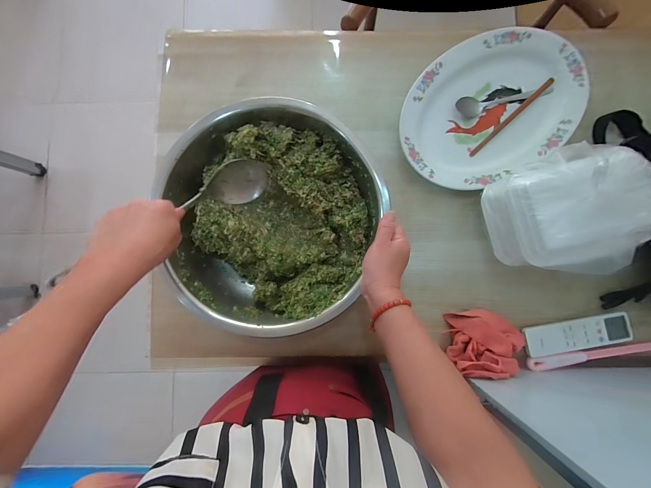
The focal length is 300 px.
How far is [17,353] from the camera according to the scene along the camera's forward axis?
0.742 ft

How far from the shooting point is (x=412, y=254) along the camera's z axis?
0.573m

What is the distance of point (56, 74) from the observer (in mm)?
1372

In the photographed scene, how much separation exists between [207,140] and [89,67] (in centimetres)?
148.4

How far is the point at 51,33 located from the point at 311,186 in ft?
6.157

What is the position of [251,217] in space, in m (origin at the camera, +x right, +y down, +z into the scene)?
(-0.125, -0.045, 0.501)

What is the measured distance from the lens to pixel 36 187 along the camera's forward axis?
4.505 feet

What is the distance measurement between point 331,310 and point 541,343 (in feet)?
1.322

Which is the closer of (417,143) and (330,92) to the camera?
(417,143)

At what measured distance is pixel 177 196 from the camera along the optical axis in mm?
472

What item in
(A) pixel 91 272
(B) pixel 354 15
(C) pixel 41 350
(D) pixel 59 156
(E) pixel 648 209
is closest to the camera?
(C) pixel 41 350

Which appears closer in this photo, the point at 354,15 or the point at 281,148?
the point at 281,148

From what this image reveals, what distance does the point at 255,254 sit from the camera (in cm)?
48.1

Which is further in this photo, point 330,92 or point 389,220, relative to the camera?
point 330,92

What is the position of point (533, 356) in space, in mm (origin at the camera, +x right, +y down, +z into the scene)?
(372, 202, 530)

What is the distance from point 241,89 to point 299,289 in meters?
0.392

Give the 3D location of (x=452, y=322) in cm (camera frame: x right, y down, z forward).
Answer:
(23.6, 14.6, 55.1)

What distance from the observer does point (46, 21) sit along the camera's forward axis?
1.465 m

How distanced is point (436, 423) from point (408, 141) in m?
0.423

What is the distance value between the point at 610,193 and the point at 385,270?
11.83 inches

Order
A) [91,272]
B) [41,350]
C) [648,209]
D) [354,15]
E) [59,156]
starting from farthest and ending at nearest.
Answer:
1. [59,156]
2. [354,15]
3. [648,209]
4. [91,272]
5. [41,350]

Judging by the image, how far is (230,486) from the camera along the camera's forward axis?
21.6cm

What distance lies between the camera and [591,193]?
38.0 centimetres
